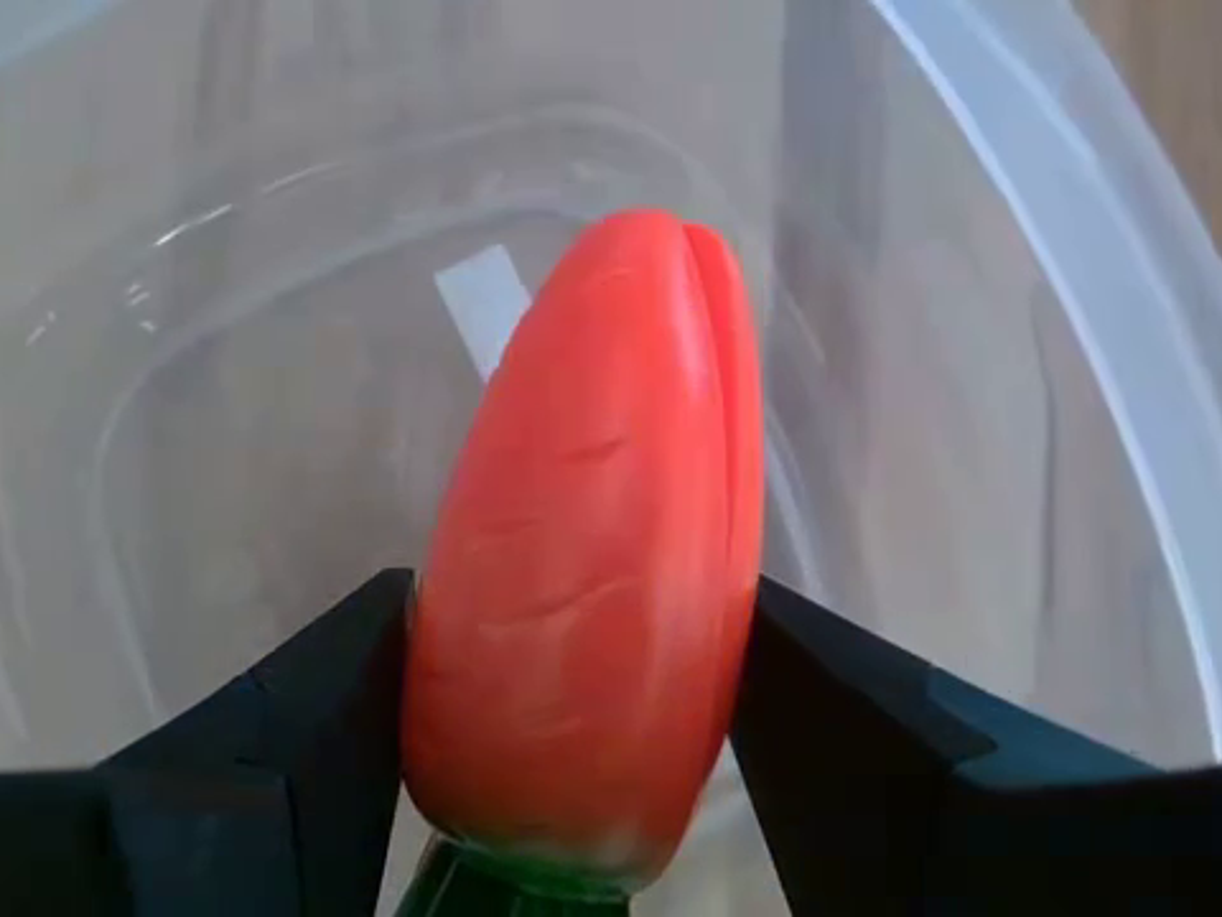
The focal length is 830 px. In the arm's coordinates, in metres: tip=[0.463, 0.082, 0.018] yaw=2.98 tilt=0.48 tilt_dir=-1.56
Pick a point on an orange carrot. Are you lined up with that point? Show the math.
Orange carrot: at (594, 533)
Where the gripper would land: (571, 603)
Error right in the image ~ 0.003 m
Error up in the image ~ 0.009 m
Image right, in the arm's axes = (cos(yaw), sin(yaw)) = (cos(2.98), sin(2.98)) = (-0.987, 0.161)
Image up, in the arm's axes = (-sin(yaw), cos(yaw)) = (-0.161, -0.987)
Move = error right * image right + error up * image up = 0.003 * (-0.987, 0.161) + 0.009 * (-0.161, -0.987) = (-0.004, -0.008) m
Goal = tip + move = (0.463, 0.082) + (-0.004, -0.008) = (0.459, 0.074) m
Length of the move = sqrt((-0.004)**2 + (-0.008)**2) = 0.009 m
Lined up (within 0.02 m)? 0.009 < 0.02, so yes
